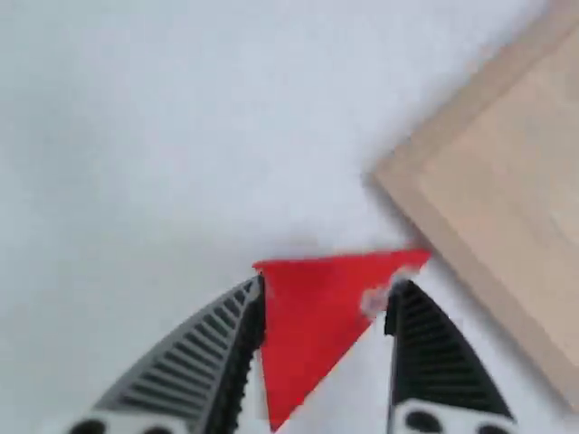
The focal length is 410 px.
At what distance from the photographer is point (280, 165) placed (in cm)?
15.6

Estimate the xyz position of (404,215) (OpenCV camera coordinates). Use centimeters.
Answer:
(4.3, -0.1, 15.2)

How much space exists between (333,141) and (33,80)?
12.2 centimetres

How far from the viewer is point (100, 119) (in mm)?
163

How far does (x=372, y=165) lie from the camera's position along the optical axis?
150 millimetres

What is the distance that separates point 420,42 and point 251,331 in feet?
0.364

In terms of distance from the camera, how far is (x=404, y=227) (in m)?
0.153

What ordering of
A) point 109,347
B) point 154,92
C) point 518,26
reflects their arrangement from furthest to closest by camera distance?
1. point 109,347
2. point 154,92
3. point 518,26

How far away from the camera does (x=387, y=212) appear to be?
15.2 centimetres

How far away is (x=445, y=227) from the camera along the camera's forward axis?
0.491 ft

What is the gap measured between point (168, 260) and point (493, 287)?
0.127 metres

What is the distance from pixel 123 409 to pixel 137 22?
5.29 inches

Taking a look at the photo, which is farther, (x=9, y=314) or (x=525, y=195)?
(x=9, y=314)

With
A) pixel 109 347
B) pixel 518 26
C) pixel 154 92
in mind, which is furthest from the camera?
pixel 109 347

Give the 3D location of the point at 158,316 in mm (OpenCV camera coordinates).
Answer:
(-56, 43, 177)

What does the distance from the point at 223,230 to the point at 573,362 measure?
141 mm

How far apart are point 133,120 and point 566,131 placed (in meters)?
0.157

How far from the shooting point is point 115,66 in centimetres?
15.8

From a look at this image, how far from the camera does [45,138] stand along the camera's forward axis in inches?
6.64

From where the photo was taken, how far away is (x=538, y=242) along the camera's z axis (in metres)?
0.146

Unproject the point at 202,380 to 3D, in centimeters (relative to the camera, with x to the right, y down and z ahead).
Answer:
(-1.8, 3.5, 8.7)

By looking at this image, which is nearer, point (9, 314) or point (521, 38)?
point (521, 38)

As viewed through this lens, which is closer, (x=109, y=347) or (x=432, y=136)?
(x=432, y=136)
